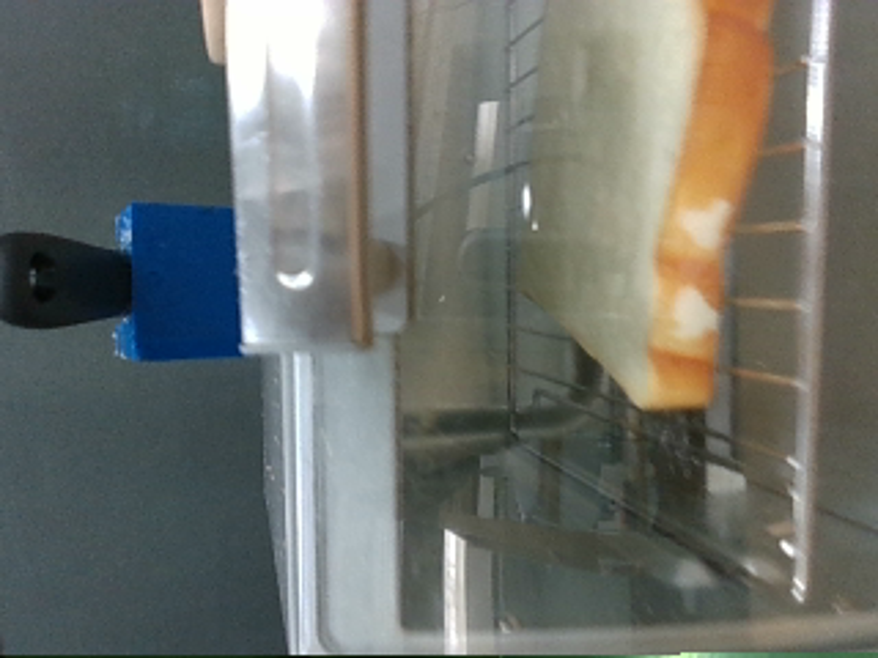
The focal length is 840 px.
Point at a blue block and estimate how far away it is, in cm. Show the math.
Location: (185, 316)
Opposite edges: (178, 206), (178, 357)
Apparent size = 357 − 206 = 151 px
True size ≈ 4.7 cm
Depth = focal length × true size ÷ apparent size = 840 × 4.7 ÷ 151 = 26.1 cm
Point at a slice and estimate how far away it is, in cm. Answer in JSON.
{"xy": [654, 94], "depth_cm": 20.3}
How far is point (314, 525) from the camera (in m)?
0.19
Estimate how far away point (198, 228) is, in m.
0.27
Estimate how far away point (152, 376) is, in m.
0.55
